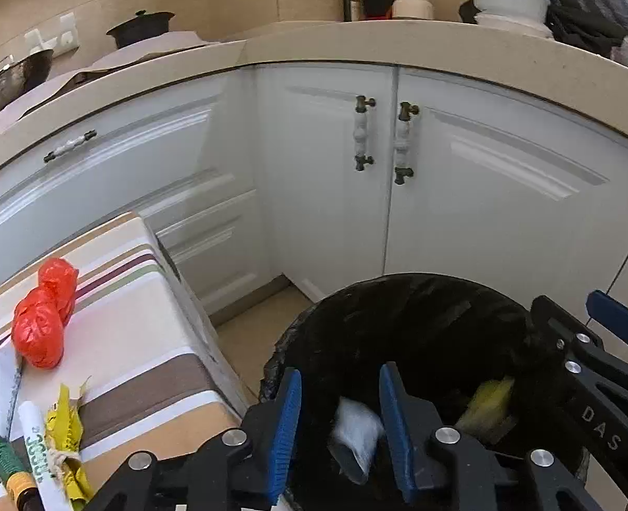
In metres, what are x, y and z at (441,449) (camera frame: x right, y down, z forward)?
(0.031, 0.047, 0.064)

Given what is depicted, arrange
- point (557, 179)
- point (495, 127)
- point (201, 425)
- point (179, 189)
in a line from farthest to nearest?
point (179, 189) → point (495, 127) → point (557, 179) → point (201, 425)

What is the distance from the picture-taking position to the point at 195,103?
1.964 feet

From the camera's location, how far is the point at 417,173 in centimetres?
42.5

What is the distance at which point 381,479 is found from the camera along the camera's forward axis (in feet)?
0.910

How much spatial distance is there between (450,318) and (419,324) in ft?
0.112

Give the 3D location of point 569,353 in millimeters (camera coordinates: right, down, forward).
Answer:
(109, 38, 99)

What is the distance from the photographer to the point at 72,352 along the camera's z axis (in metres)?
0.171

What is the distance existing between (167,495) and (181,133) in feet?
2.271

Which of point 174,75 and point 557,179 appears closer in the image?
point 557,179

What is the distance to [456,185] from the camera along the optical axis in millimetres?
379

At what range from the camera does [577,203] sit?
248mm

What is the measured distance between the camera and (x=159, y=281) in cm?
22.4

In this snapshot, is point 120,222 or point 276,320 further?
point 276,320

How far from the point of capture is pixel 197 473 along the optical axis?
59 millimetres

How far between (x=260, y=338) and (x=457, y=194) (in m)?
0.707

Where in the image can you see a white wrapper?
(355, 434)

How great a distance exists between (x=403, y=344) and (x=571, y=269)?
22.0 cm
